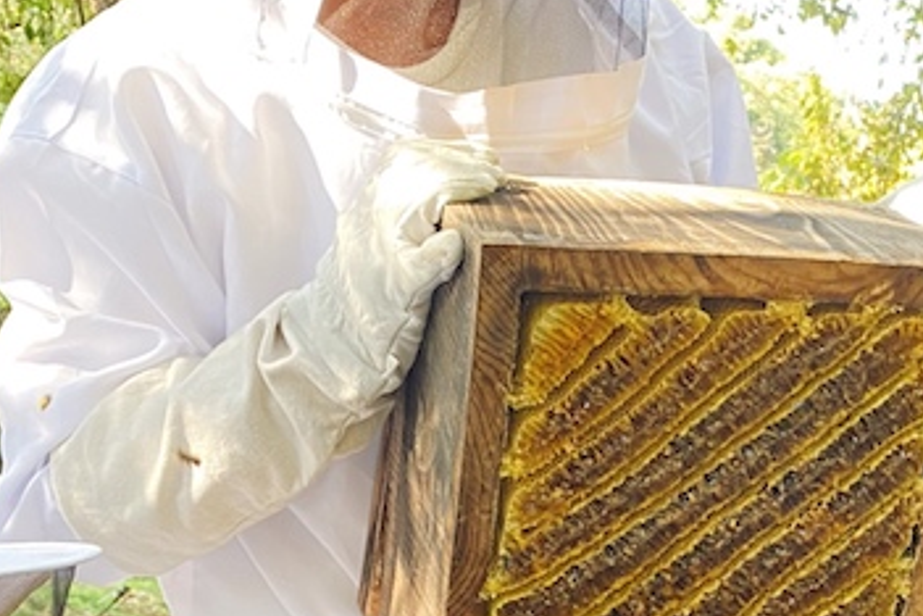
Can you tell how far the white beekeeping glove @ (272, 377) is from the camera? About 1.71 m.
